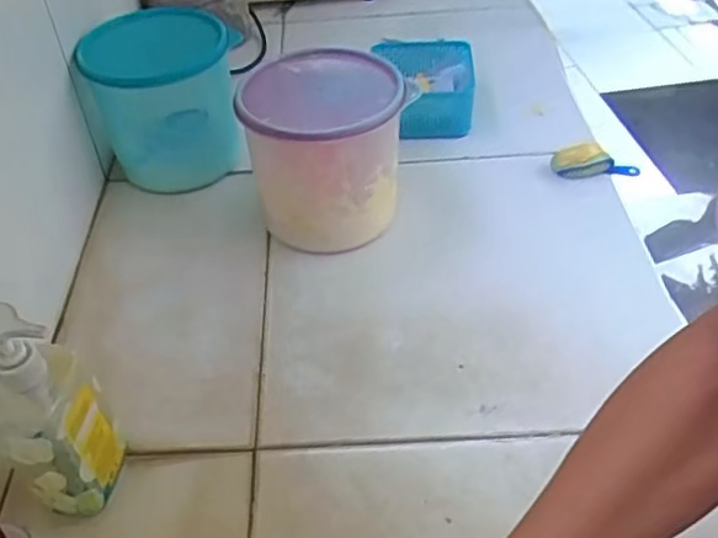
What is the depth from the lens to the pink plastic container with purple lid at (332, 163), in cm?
74.0
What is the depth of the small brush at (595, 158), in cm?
81.2
